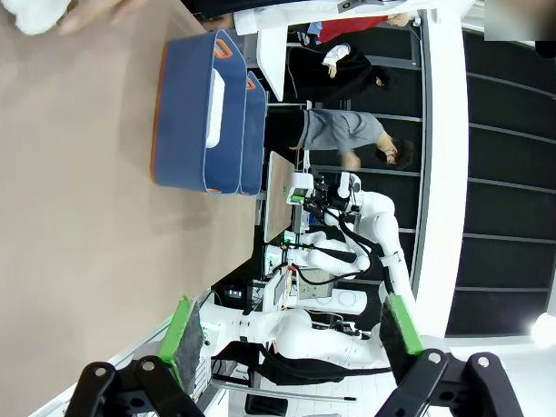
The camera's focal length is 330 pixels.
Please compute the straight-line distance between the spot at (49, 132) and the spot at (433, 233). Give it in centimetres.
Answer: 442.7 centimetres
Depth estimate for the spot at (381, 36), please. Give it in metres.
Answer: 4.375 metres
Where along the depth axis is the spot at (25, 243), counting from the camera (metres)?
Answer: 0.256 metres
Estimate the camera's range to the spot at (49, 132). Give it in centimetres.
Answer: 28.2 centimetres
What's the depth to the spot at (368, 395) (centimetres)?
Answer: 295.1 centimetres
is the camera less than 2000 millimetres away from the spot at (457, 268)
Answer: No
